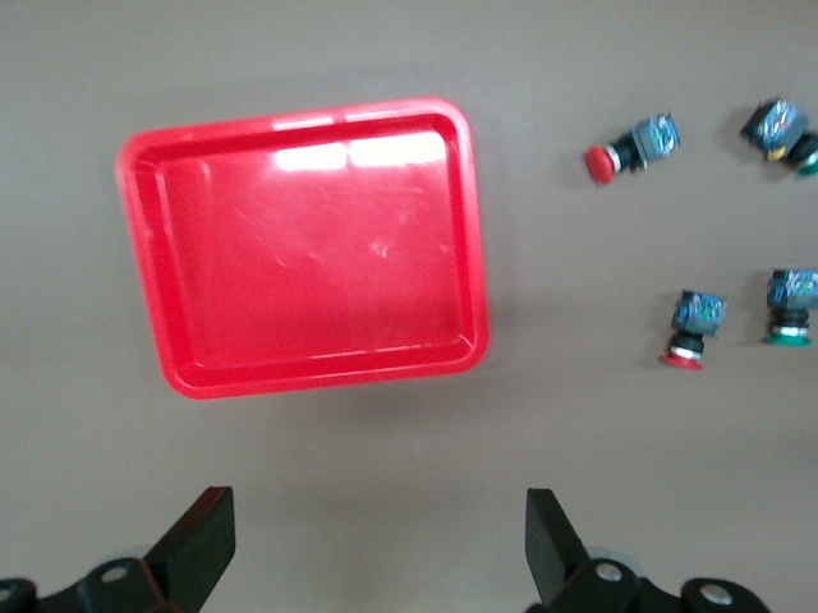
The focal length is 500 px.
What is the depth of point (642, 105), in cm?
47.4
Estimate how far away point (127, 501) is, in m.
0.559
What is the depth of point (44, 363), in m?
0.525
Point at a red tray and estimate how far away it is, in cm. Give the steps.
Location: (308, 248)
Endpoints: (140, 270), (478, 230)
Apparent span = √((478 − 140)² + (270 − 230)²) = 340 px
True span ≈ 32.9 cm
Depth = focal length × true span ÷ apparent span = 500 × 32.9 ÷ 340 = 48.4 cm
